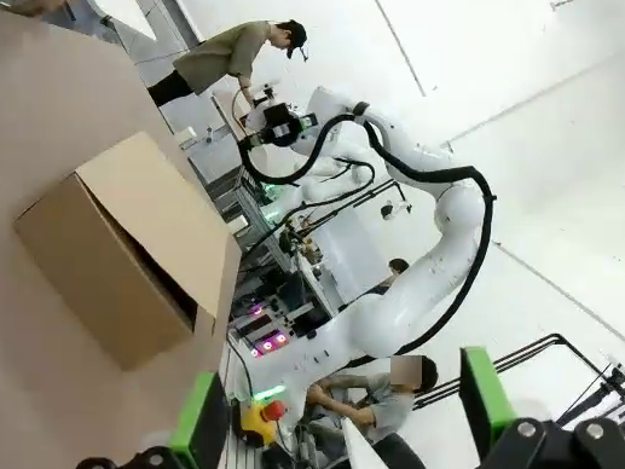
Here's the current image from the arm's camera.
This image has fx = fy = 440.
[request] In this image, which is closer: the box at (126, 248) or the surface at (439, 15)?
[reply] That's the box at (126, 248).
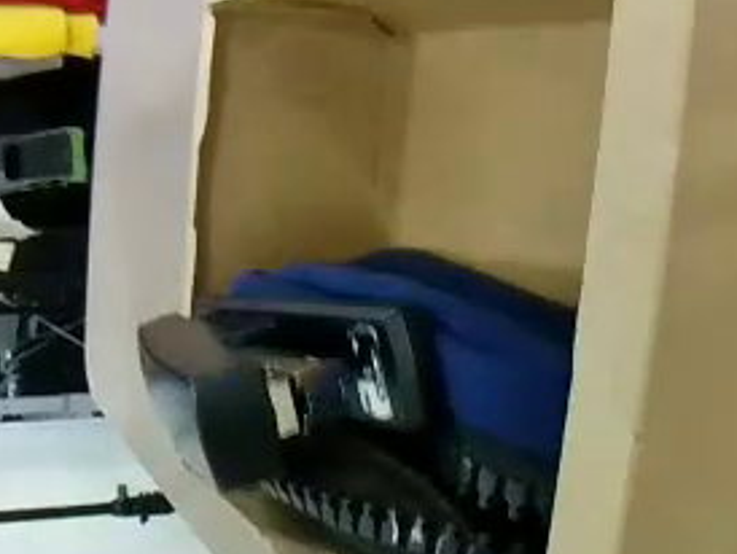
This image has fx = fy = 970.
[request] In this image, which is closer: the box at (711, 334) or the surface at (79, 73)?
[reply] That's the box at (711, 334).
